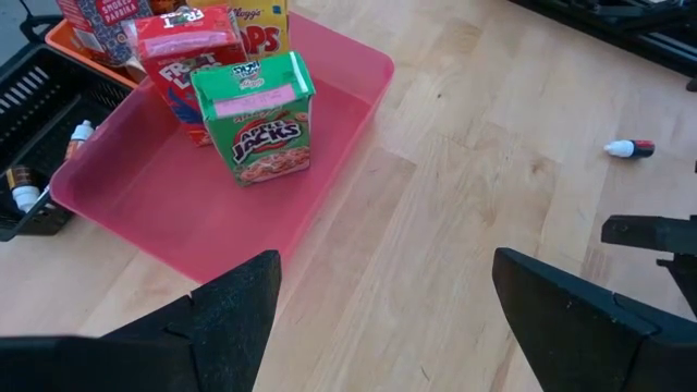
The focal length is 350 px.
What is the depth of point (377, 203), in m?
0.35
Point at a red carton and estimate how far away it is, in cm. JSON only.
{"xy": [190, 41], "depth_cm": 24.4}
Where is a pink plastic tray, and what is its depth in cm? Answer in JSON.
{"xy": [150, 185], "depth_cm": 33.5}
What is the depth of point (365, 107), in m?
0.38
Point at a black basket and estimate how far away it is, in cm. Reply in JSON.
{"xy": [57, 93], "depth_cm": 34.1}
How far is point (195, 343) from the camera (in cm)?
6.1
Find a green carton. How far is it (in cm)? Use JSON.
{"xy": [255, 94], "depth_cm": 23.9}
